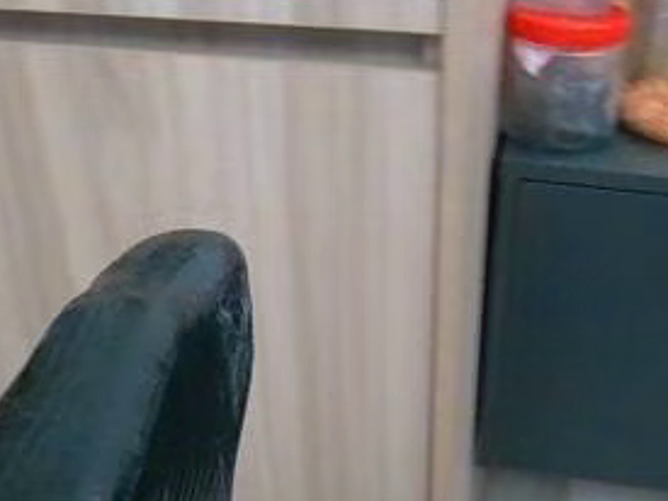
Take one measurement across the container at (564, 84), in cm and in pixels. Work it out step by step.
Real span ≈ 10.6 cm
Edge pixels: (560, 149), (569, 16)
Apparent span = sqrt((569 - 560)^2 + (149 - 16)^2) = 133 px
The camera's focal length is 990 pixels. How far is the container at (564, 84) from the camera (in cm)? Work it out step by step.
Depth = focal length * real span / apparent span = 990 * 10.6 / 133 = 78.9 cm
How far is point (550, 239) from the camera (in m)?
0.830
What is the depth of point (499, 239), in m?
0.838
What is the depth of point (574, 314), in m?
0.862
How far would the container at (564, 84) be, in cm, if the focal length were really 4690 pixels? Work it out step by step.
Depth = focal length * real span / apparent span = 4690 * 10.6 / 133 = 373.8 cm
